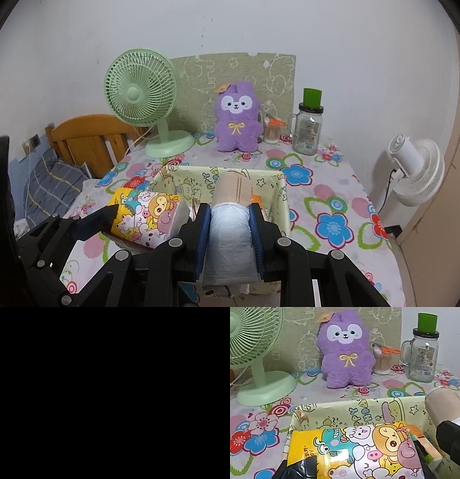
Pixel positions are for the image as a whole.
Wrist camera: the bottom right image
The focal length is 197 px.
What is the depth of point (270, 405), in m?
0.439
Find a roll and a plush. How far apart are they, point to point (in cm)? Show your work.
Roll: pixel (447, 409), depth ≈ 12.1 cm
Plush: pixel (346, 349), depth ≈ 46.6 cm
Offset in the image plane ≈ 17.3 cm
Depth offset = 46.6 - 12.1 = 34.5 cm
Total distance = √(offset in the image plane² + depth offset²) = √(17.3² + 34.5²) = 38.6 cm
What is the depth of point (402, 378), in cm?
53.7
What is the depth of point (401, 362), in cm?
56.1
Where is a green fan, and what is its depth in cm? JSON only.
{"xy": [234, 320], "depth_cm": 28.6}
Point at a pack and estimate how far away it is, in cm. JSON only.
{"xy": [355, 470], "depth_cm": 9.8}
